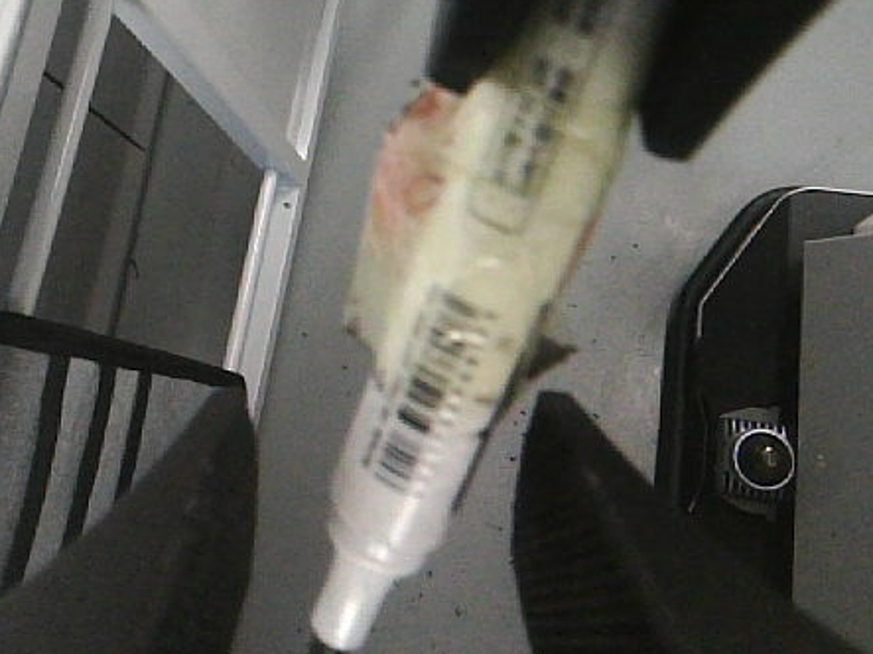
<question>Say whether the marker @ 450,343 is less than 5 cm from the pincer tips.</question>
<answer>yes</answer>
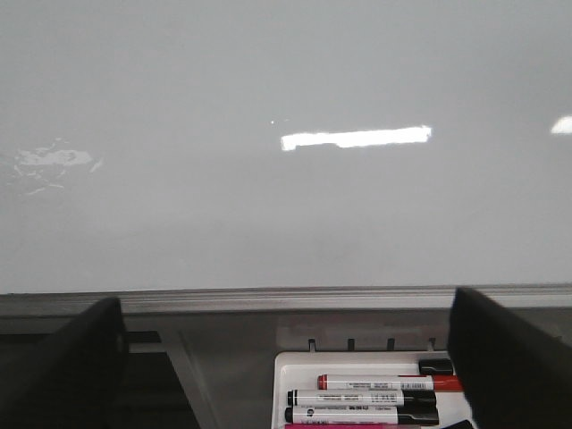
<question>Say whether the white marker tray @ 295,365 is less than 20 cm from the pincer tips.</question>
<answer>no</answer>
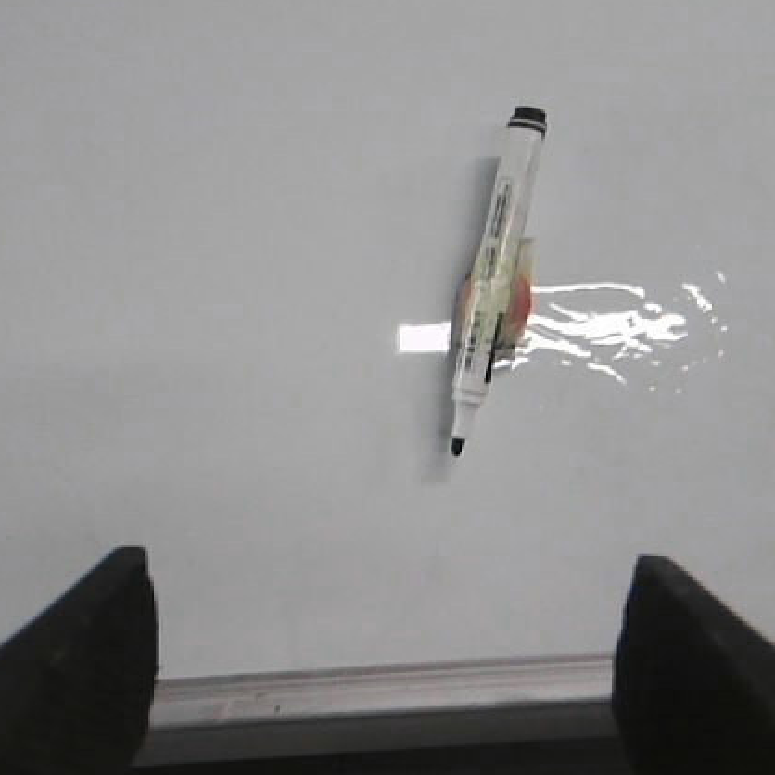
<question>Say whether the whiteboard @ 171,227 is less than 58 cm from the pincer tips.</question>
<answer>yes</answer>
